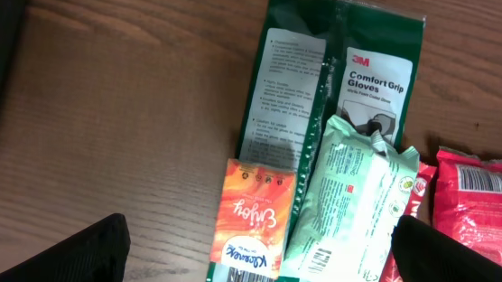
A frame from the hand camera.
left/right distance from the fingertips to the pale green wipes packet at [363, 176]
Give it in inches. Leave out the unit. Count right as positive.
+3.0
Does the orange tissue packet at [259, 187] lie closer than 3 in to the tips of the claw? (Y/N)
N.
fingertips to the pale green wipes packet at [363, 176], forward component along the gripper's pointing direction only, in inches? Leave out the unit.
4.2
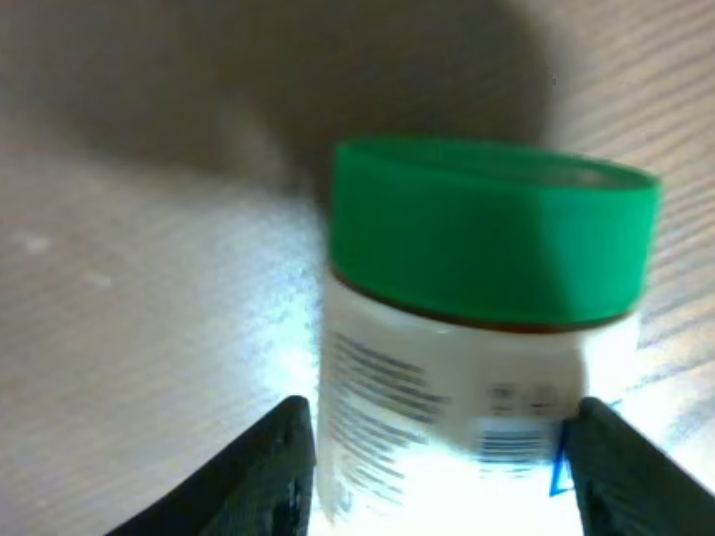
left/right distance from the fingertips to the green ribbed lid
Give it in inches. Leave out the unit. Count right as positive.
+0.4
